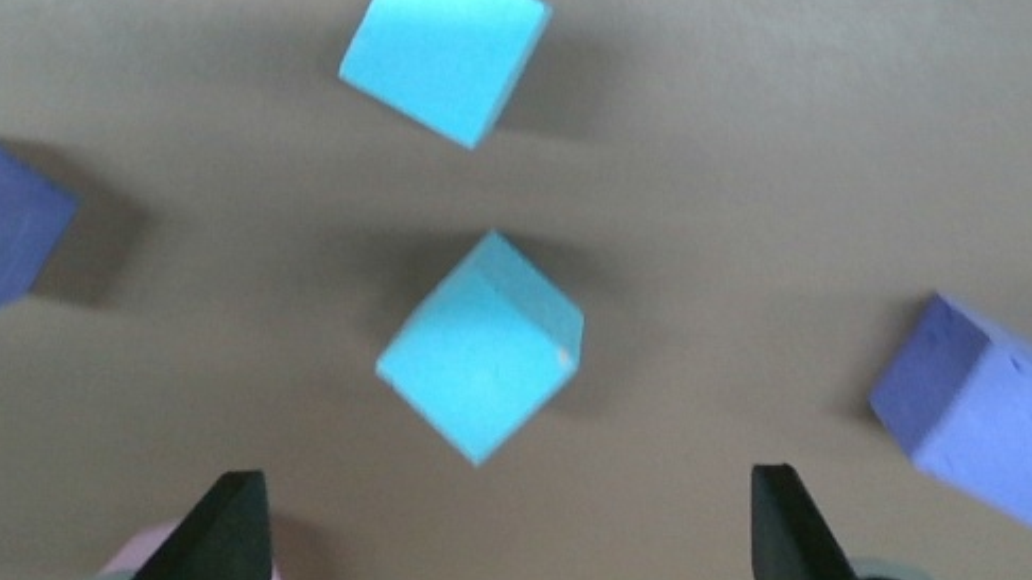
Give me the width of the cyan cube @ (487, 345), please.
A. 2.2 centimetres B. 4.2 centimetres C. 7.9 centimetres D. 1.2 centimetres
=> C.
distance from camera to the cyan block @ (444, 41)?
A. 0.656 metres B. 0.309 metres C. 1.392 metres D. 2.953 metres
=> B.
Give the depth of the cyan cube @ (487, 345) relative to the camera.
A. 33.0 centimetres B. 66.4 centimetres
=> A.
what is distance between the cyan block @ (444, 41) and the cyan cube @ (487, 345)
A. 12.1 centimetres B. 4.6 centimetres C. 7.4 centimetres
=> A.
